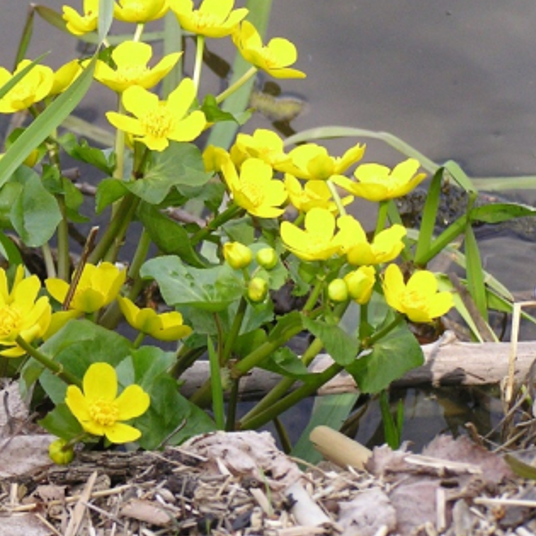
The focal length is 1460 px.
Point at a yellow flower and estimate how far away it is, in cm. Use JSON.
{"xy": [160, 116], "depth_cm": 55.7}
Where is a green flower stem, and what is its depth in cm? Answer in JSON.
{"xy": [303, 392], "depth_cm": 58.6}
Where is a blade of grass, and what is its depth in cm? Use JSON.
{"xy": [19, 159], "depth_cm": 55.6}
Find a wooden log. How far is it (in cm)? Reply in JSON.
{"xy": [426, 375], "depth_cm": 64.5}
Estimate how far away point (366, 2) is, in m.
0.885
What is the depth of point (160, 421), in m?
0.559
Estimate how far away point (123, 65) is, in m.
0.584
